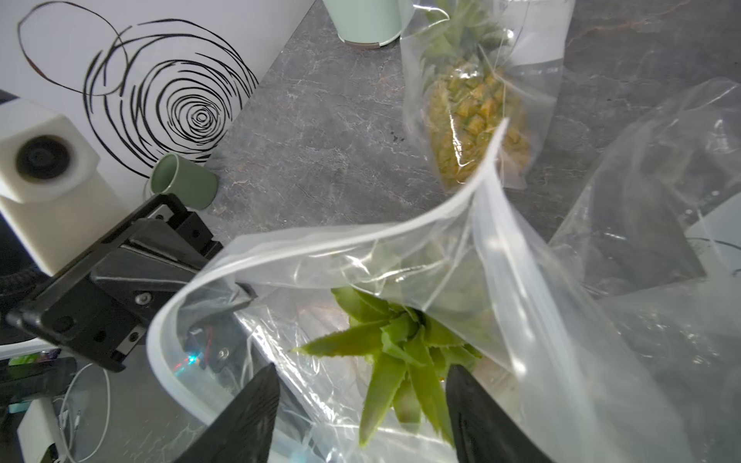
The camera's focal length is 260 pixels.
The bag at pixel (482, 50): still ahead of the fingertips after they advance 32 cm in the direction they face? no
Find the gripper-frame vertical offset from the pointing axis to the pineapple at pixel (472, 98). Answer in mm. 83 up
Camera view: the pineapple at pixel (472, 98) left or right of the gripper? right
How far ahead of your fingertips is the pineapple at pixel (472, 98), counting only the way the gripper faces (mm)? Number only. 197
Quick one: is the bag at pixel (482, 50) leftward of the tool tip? no
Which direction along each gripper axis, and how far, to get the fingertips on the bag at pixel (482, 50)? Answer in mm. 105 right, 119 up and 214 forward
